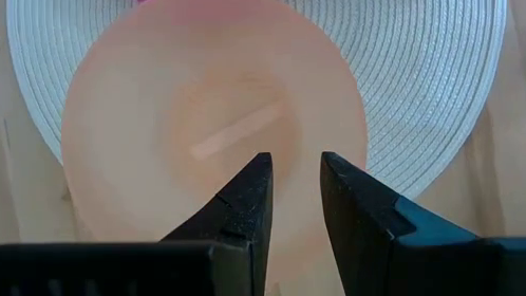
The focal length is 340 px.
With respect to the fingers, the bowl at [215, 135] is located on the left.
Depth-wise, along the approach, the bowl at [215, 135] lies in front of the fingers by 12.1 cm.
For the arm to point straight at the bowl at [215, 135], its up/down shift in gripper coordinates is 4.2 cm down.
